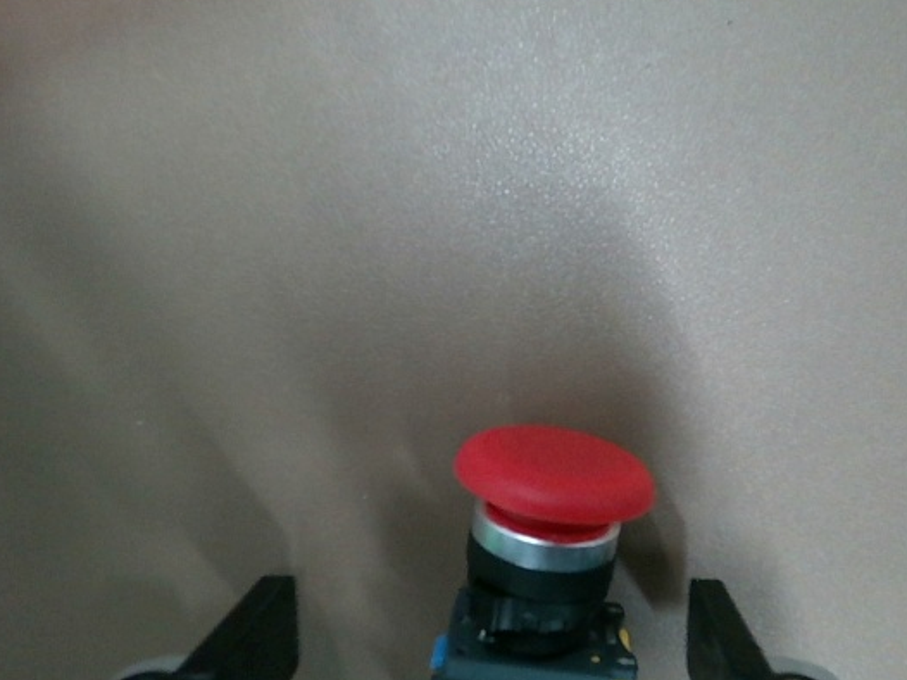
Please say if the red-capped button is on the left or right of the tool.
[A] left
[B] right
[B] right
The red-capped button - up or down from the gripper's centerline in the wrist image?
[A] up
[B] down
[A] up
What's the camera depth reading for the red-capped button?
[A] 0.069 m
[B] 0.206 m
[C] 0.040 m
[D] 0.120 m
[D] 0.120 m
